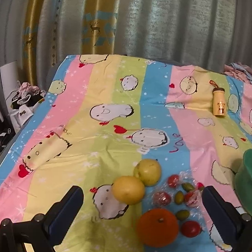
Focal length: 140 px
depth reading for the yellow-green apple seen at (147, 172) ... 261mm
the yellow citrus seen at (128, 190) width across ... 59mm
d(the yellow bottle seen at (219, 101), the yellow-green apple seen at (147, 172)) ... 546mm
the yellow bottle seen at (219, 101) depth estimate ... 588mm
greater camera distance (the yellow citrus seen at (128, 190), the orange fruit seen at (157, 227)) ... the yellow citrus
